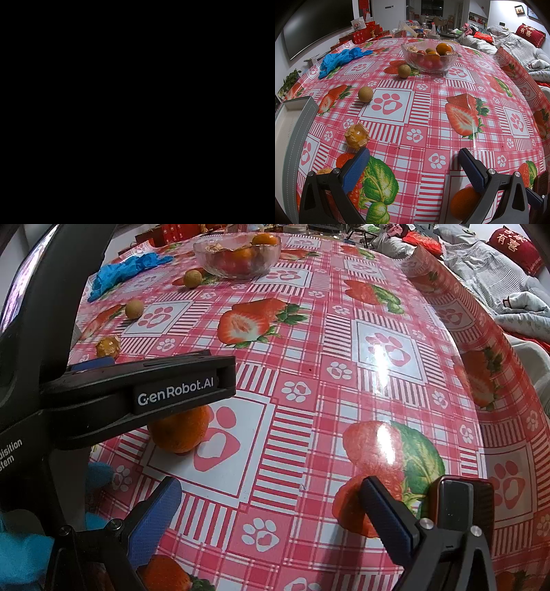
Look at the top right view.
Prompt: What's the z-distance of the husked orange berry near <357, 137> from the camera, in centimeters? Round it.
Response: 10

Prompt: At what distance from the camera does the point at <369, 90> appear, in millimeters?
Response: 149

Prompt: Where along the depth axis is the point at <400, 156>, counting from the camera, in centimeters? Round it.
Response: 11

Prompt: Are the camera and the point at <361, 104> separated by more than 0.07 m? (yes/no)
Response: yes

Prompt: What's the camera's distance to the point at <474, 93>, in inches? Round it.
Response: 7

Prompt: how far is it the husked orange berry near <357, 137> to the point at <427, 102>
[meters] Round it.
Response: 0.11

